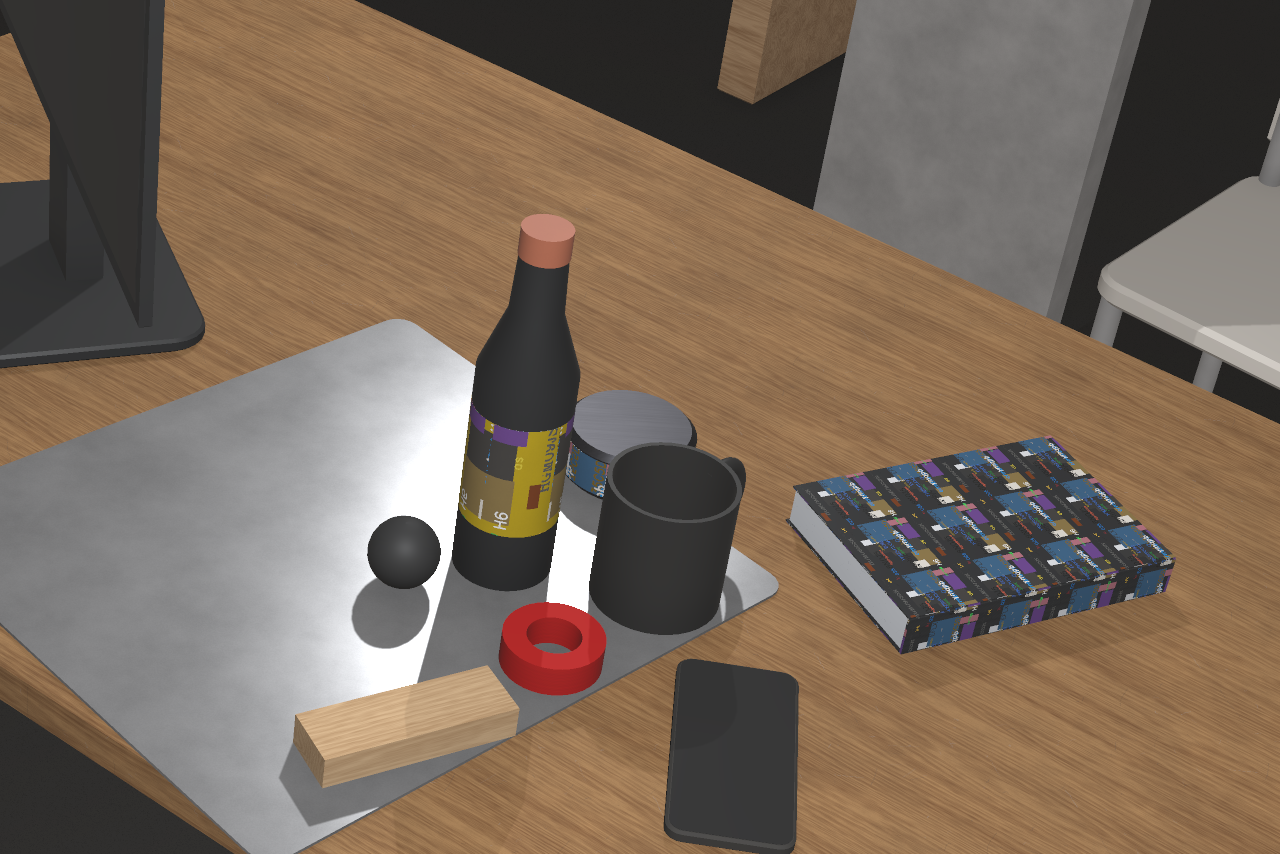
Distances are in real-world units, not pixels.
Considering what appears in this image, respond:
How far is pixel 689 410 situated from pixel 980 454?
0.195 m

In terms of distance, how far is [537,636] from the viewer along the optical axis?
142.6cm

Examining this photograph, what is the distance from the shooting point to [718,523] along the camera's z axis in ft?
4.654

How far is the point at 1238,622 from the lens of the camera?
5.079 ft

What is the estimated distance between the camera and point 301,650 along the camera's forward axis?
1.396 metres

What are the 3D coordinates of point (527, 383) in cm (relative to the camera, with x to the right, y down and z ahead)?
(-6.3, -2.4, 138.6)

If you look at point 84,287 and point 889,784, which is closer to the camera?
point 889,784

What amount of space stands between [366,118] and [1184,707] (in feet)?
2.666

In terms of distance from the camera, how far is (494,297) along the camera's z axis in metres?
1.739

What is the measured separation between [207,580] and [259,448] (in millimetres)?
137

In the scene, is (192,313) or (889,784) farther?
(192,313)

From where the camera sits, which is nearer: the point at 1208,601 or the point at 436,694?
the point at 436,694

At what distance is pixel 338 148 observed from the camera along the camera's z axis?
74.13 inches

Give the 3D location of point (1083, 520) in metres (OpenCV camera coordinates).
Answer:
(0.280, 0.059, 1.568)

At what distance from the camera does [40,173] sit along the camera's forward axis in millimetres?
1789

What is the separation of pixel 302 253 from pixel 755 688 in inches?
20.76

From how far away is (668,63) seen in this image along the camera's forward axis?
4.217 metres
